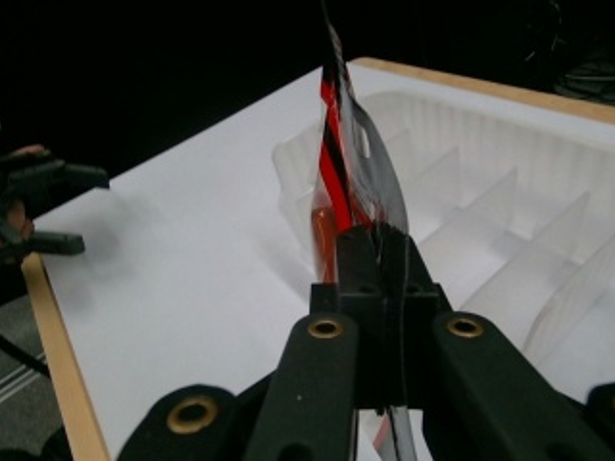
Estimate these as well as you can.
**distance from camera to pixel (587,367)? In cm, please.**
23.8

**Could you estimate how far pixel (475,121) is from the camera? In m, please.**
0.304

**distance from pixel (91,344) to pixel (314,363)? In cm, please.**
35.4

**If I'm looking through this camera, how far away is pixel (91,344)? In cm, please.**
35.8

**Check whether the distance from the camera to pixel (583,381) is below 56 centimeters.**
Yes.

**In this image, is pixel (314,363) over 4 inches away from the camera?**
No.

